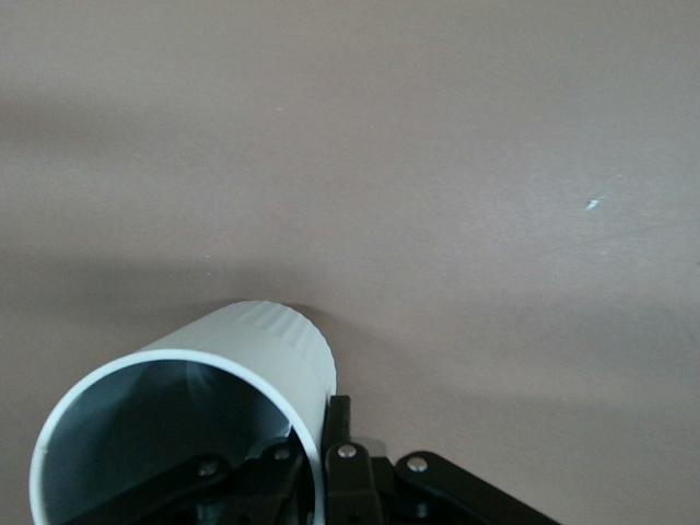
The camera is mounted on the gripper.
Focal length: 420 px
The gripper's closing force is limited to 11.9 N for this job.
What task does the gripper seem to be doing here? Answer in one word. Grasping
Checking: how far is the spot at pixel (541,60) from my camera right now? 21.5 centimetres
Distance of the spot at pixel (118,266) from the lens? 22.7 centimetres
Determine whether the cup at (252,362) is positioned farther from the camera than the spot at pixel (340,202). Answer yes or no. no
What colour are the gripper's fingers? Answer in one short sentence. The gripper's fingers are black.
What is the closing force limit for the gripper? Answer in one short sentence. The closing force limit is 11.9 N.
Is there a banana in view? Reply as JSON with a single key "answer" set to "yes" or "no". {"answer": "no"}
